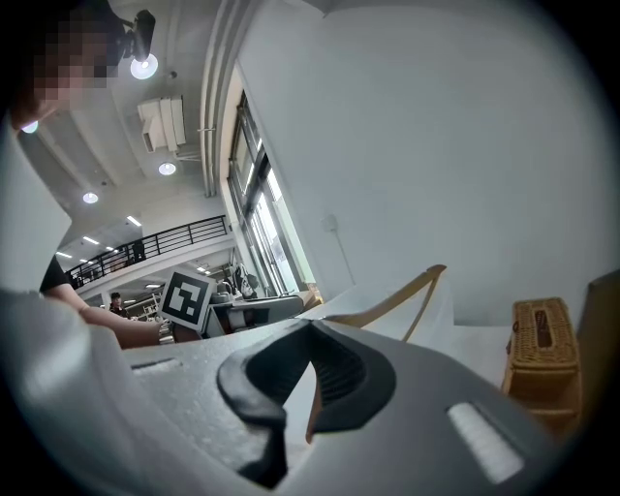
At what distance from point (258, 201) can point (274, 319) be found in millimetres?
2892

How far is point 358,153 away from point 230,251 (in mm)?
5757

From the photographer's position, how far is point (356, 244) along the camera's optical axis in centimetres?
75.1

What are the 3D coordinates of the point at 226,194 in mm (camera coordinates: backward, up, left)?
(-4435, 1795, 2856)

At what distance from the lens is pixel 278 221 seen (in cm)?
214.5

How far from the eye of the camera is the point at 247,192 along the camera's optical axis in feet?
8.908

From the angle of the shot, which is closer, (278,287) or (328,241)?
(328,241)

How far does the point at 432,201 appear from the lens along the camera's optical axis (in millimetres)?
412

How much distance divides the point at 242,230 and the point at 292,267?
3.109 m

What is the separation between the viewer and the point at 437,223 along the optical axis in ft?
1.373

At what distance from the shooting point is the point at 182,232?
14.641 feet

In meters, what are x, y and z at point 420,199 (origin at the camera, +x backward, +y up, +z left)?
(-0.443, 0.173, -0.401)

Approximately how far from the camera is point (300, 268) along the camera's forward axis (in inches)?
83.04

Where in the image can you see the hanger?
[402,295]

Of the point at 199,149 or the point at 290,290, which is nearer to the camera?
the point at 290,290

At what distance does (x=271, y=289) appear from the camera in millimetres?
3595

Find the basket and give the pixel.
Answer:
[542,350]

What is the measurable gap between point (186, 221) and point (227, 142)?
3.415 meters

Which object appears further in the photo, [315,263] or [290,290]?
[290,290]
